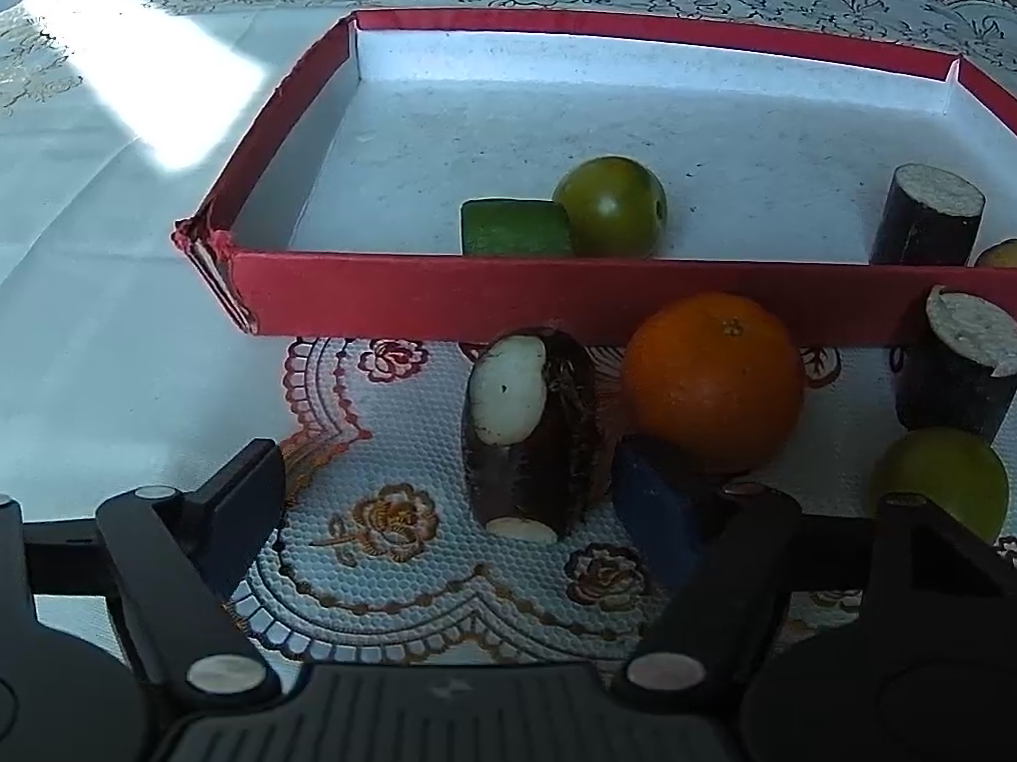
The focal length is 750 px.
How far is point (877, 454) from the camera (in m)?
0.163
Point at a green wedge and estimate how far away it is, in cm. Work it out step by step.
Pixel: (518, 230)
Edge pixels: (460, 227), (570, 227)
Size in pixels = 570 - 460 = 110 px
True size: about 2.8 cm
Distance from the camera = focal length * true size / size in pixels = 750 * 2.8 / 110 = 19.1 cm
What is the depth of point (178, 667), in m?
0.061
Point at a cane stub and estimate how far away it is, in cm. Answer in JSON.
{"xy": [928, 215], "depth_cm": 18.9}
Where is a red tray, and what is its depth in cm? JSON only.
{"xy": [658, 300], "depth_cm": 17.6}
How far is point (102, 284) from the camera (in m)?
0.222
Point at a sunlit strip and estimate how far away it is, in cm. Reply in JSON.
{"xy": [77, 30], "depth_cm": 45.4}
